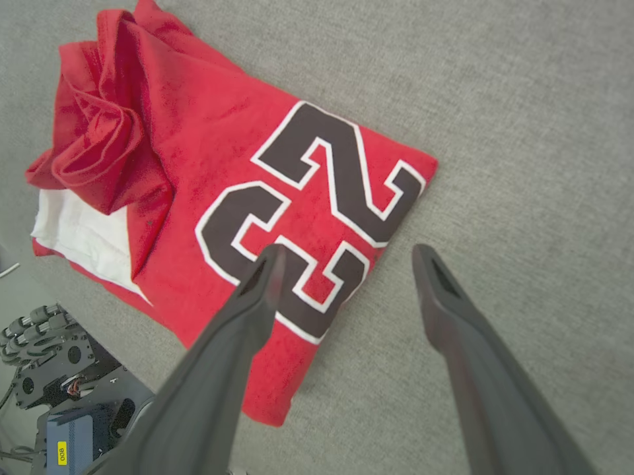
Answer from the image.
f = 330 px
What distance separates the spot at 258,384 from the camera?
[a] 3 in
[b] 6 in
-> b
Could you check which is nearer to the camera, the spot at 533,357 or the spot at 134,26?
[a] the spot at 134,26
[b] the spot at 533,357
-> b
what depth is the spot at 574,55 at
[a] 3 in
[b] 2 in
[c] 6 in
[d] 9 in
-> c
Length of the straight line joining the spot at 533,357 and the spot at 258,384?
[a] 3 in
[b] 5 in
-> b
